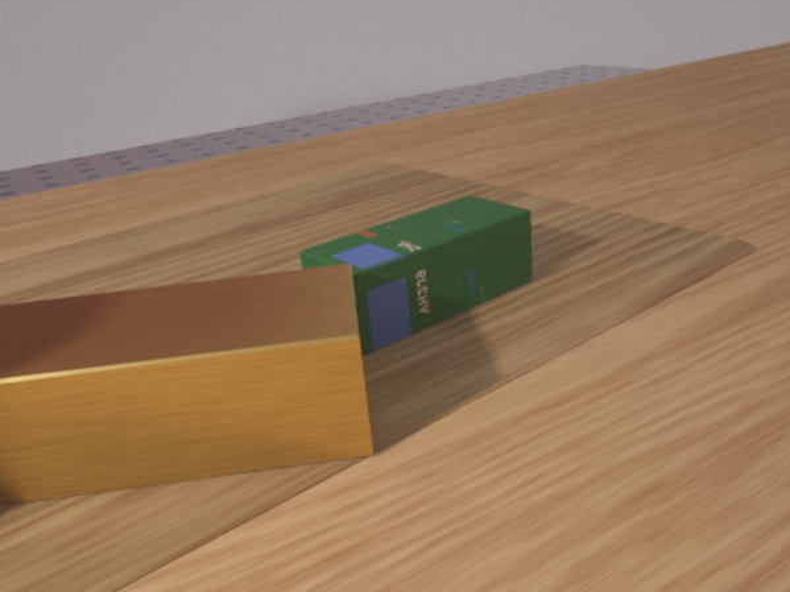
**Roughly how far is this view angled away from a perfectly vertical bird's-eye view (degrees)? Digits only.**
66

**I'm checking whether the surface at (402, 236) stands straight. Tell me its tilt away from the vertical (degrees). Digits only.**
90

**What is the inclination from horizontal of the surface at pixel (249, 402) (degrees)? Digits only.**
90

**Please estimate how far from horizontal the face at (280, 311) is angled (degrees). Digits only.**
0

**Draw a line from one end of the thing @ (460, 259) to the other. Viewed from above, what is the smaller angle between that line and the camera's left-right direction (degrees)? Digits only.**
38

